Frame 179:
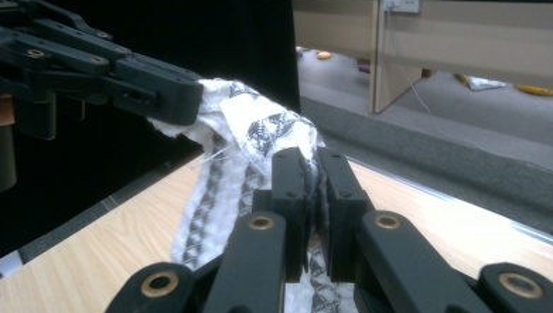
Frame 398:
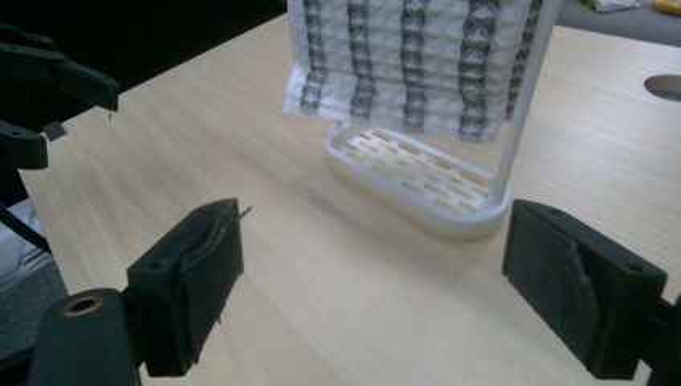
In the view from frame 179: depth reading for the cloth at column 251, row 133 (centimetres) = 10.7
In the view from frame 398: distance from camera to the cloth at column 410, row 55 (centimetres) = 18.9
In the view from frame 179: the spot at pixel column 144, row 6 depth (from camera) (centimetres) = 107.4
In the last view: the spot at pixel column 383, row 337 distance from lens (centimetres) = 21.7
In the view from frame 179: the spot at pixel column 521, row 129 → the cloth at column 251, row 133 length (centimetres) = 187.0
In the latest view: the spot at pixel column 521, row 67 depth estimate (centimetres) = 18.0
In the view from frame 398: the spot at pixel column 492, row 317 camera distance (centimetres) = 21.5
